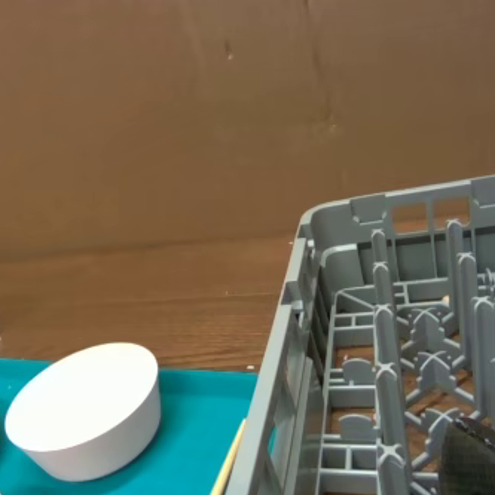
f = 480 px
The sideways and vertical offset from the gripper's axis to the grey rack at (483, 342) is 15.2 centimeters to the right and 7.9 centimeters down.
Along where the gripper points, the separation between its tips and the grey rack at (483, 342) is 15.5 centimeters.
